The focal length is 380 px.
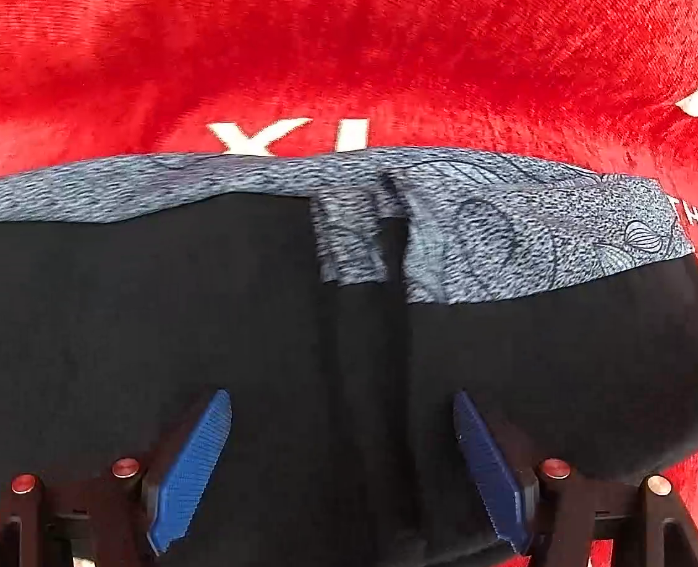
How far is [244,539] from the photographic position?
104 millimetres

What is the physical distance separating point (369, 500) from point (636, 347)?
0.427 feet

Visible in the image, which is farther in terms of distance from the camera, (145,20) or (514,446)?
(145,20)

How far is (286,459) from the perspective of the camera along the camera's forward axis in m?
0.118

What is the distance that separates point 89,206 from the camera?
0.161 m

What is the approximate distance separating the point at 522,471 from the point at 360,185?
0.131 m

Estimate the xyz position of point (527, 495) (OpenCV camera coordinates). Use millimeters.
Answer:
(40, 47, 68)

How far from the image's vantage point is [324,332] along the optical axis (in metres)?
0.140

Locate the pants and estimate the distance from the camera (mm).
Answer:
[122,352], 133 mm

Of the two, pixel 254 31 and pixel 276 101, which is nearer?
pixel 254 31

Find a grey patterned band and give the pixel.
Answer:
(523, 228)

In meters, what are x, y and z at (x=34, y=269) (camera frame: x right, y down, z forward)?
(-0.163, -0.008, 0.149)

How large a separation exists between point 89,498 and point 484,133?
25.5 cm

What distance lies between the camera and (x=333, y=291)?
0.483 feet

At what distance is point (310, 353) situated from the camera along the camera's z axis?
13.6cm

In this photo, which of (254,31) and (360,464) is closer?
(360,464)

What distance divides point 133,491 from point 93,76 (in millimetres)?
223

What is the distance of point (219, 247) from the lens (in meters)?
0.154

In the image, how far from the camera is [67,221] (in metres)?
0.161
